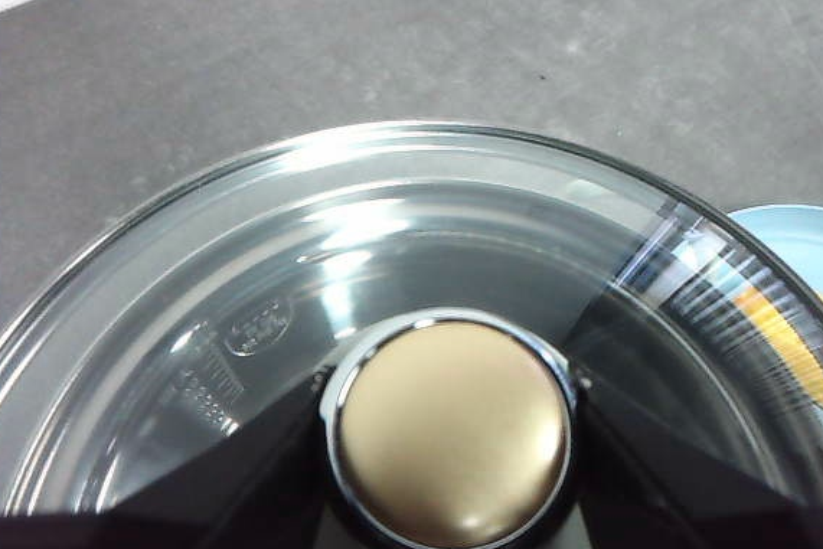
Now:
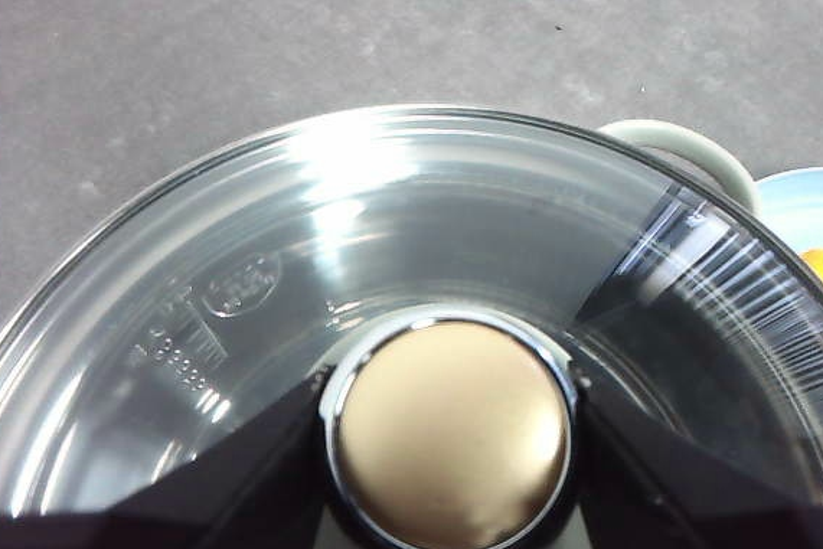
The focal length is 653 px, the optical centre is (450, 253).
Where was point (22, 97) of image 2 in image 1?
[51, 139]
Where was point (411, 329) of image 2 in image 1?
[413, 328]
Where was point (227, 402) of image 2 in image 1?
hidden
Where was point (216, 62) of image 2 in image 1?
[231, 108]
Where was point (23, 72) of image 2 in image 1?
[52, 116]
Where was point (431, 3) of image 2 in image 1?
[427, 55]
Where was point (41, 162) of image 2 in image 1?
[69, 198]
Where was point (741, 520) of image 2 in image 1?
on the gripper
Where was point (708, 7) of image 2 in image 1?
[678, 59]
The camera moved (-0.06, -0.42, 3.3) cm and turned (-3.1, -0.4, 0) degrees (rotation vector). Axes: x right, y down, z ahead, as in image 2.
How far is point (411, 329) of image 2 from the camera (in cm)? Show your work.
Match in image 1: (413, 328)
Lens distortion: small
Without the rotation = (413, 328) rotated by (3.1, 0.4, 0) degrees = (418, 292)
Disparity in y = 292 - 329 = -37 px
Pixels from centre = 292 - 253 = 39 px
Depth = (focal length * move down - pixels from centre * move ahead) / disparity = (653 * (-0.42) - 39 * 3.3) / (-37) = (-274.26 - 128.7) / (-37) = -402.96 / (-37) = 10.9 cm
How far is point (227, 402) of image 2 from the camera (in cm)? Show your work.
Match in image 1: hidden, so can't triangulate
Estimated depth ~ 18.7 cm
